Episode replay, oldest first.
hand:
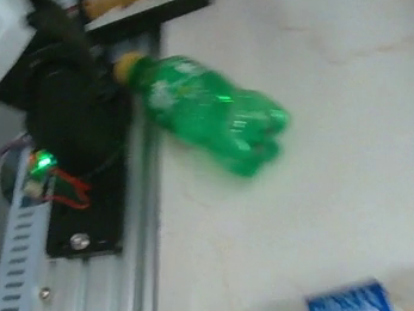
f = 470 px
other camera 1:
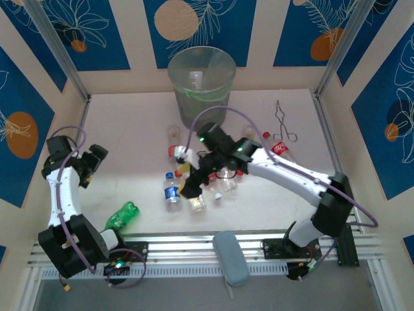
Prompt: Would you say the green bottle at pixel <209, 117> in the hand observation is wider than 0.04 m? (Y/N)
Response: Y

